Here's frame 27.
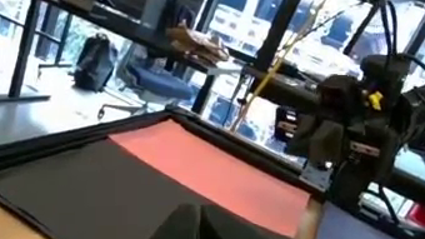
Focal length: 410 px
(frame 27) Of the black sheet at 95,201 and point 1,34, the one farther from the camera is point 1,34.
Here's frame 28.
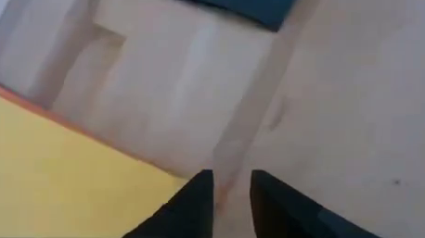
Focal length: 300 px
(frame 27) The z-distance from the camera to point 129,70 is 3.5 m.
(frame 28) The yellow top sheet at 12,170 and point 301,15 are 0.2 m apart.
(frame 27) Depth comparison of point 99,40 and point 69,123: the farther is point 99,40.
